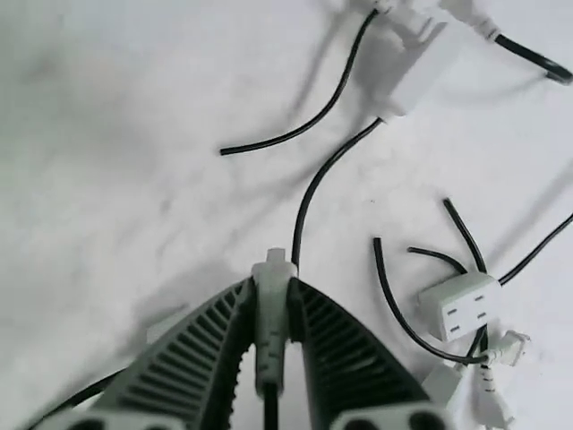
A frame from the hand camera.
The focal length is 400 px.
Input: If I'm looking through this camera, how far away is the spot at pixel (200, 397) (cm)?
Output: 8.2 centimetres
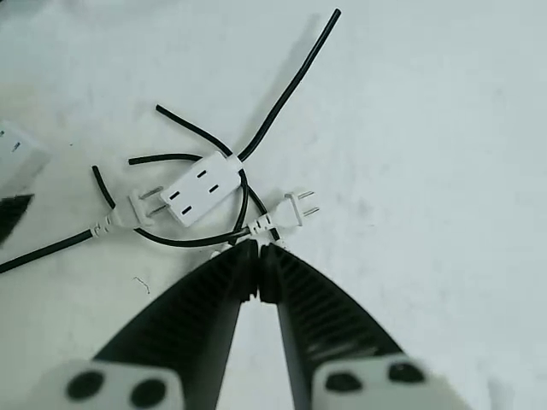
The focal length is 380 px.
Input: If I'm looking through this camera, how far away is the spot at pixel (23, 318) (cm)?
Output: 23.4 centimetres
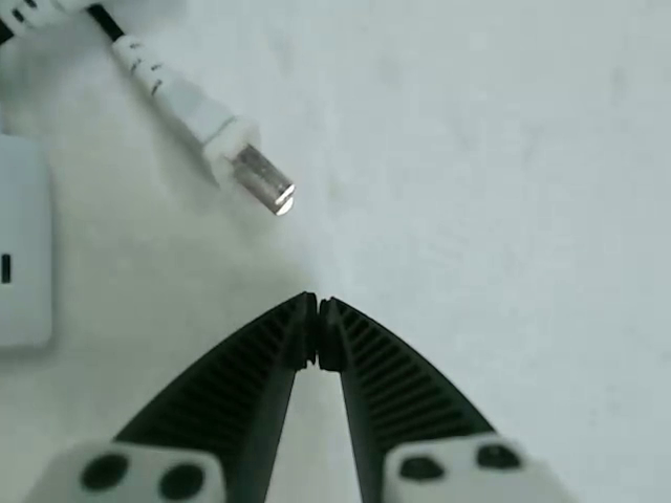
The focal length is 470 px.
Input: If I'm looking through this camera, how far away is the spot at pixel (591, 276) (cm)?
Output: 13.3 centimetres
